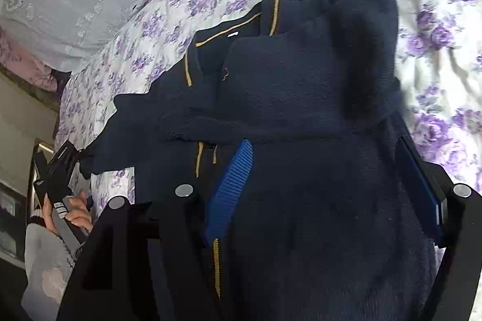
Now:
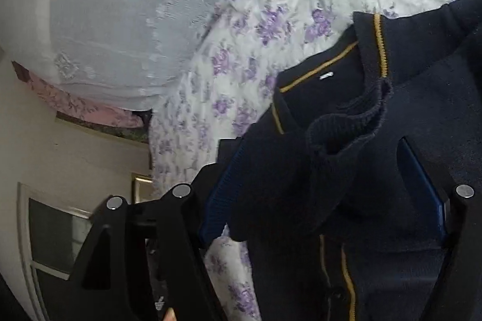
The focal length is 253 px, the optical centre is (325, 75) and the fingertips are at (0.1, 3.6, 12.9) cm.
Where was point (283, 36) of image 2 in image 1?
[208, 10]
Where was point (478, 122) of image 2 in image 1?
[325, 58]
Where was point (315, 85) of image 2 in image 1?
[222, 41]
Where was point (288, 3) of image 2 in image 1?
out of view
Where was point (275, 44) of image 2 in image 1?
[200, 15]
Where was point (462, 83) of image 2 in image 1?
[321, 34]
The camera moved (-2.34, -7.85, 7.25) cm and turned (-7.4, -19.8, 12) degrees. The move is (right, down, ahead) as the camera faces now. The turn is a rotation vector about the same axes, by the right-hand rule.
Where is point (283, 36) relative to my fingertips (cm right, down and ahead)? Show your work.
Same point in image 1: (208, 10)
Lens distortion: too large to triangulate
Depth by eye ≈ 34.4 cm
Right of the camera = (x - centre x) × depth / focal length = (283 - 325) × 34.4 / 253 = -5.7 cm
Down from the camera = (y - centre y) × depth / focal length = (36 - 75) × 34.4 / 253 = -5.3 cm
Offset = (right, down, depth) - fingertips = (-5.7, -5.3, 34.4) - (0.1, 3.6, 12.9) = (-5.8, -8.9, 21.5) cm
Would the fingertips close on that exact spot? no
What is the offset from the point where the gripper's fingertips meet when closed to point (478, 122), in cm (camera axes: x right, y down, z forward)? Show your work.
Same point in image 1: (325, 58)
Lens distortion: too large to triangulate
Depth by eye ≈ 12.8 cm
Right of the camera ≈ 9.1 cm
Down from the camera ≈ 2.8 cm
Offset = (right, down, depth) - fingertips = (9.1, 2.8, 12.8) - (0.1, 3.6, 12.9) = (9.0, -0.8, -0.1) cm
Would the fingertips close on that exact spot? no
